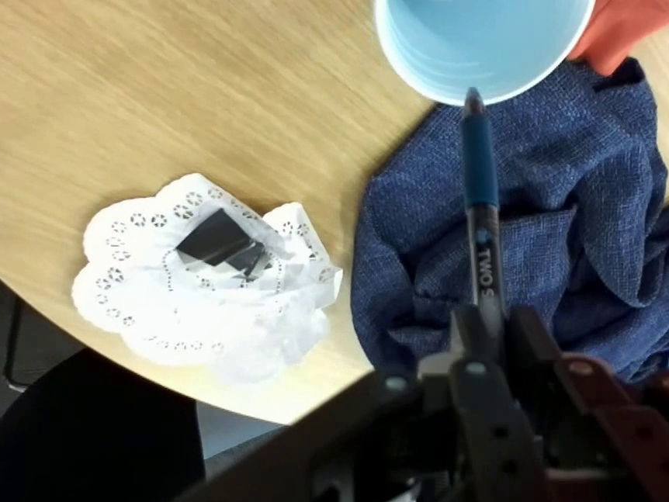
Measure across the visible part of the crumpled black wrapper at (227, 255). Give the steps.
Physical size ≈ 5.3 cm
Edges: (196, 226), (248, 274)
Size in the image = sqrt((248 - 196)^2 + (274 - 226)^2) = 71 px
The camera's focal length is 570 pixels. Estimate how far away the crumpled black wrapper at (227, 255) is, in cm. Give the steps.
Distance = focal length * physical size / size in the image = 570 * 5.3 / 71 = 42.5 cm
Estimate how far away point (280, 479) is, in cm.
9.2
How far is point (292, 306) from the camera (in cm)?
50.5
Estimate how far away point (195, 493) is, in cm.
9.0
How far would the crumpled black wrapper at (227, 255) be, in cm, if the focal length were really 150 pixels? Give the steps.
Distance = focal length * physical size / size in the image = 150 * 5.3 / 71 = 11.2 cm
